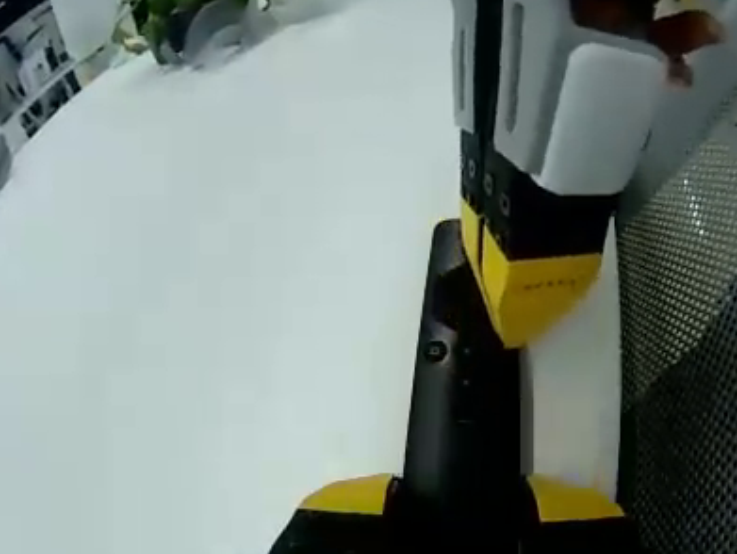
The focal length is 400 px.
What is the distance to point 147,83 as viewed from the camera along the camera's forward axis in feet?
1.692

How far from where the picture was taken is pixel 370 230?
20.5 cm

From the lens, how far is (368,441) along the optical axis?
0.140 m

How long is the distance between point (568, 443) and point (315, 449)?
93 millimetres

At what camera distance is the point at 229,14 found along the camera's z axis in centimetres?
45.1

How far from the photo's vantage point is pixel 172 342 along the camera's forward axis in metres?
0.189

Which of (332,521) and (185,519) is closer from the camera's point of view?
(332,521)

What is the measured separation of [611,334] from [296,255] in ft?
0.505

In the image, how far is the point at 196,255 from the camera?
0.223 metres

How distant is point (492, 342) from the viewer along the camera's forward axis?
0.434 feet

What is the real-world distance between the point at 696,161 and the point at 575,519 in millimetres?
184

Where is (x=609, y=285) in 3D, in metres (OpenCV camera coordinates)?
(0.103, 0.004, 0.149)

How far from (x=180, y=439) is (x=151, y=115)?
0.401 meters

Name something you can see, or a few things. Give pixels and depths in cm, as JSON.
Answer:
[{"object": "long black remote control", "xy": [458, 417], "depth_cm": 12.3}, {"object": "white table", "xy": [181, 323], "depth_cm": 19.5}]

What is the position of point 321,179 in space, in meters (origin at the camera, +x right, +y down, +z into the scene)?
(-0.031, -0.059, 0.240)

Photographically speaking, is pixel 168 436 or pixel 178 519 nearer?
pixel 178 519

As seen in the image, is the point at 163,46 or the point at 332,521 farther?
the point at 163,46

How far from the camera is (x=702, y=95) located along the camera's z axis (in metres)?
0.137
